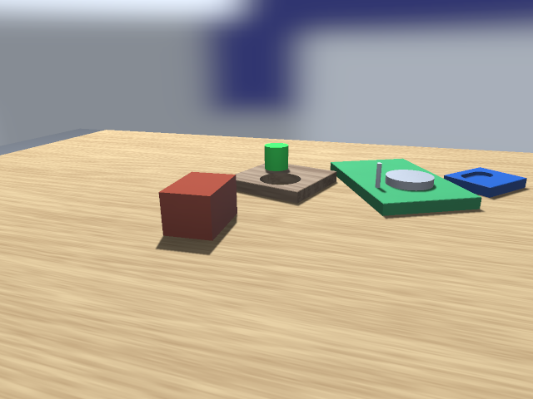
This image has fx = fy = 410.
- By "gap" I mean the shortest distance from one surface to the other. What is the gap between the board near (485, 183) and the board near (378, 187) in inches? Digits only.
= 0.4
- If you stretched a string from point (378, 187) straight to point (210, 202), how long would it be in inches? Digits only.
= 6.7
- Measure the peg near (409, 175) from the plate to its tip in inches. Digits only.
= 0.3
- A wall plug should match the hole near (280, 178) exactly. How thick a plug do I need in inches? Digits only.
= 1.6
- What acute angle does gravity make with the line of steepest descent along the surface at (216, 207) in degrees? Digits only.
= 0
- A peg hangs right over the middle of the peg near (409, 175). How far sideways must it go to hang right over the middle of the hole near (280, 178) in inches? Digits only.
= 4.9
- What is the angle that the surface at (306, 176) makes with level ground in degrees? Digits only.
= 0
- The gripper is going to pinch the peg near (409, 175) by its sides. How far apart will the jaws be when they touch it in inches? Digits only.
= 1.7
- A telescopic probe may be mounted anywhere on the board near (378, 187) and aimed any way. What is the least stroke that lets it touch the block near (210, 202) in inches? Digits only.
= 4.7
